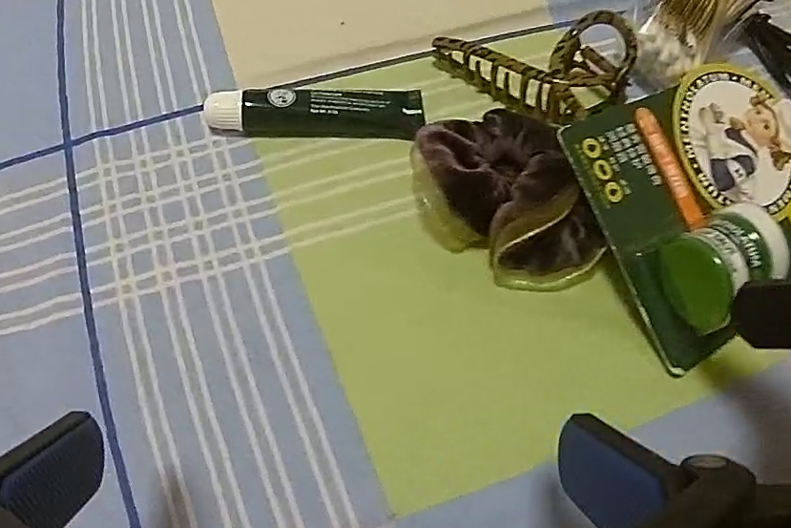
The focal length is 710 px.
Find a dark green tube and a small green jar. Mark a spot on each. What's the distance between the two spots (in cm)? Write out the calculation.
Dark green tube: at (317, 112), depth ≈ 25.8 cm
Small green jar: at (703, 284), depth ≈ 19.1 cm
Gap in the image plane ≈ 13.1 cm
Depth gap = 25.8 - 19.1 = 6.7 cm
Total distance = √(gap in the image plane² + depth gap²) = √(13.1² + 6.7²) = 14.7 cm
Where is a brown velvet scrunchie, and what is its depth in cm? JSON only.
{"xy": [489, 193], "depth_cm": 22.1}
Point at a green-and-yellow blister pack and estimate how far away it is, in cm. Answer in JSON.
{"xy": [632, 174], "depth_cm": 22.0}
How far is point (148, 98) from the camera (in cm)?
27.7
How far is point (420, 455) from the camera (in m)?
0.200
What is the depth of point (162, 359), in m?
0.219
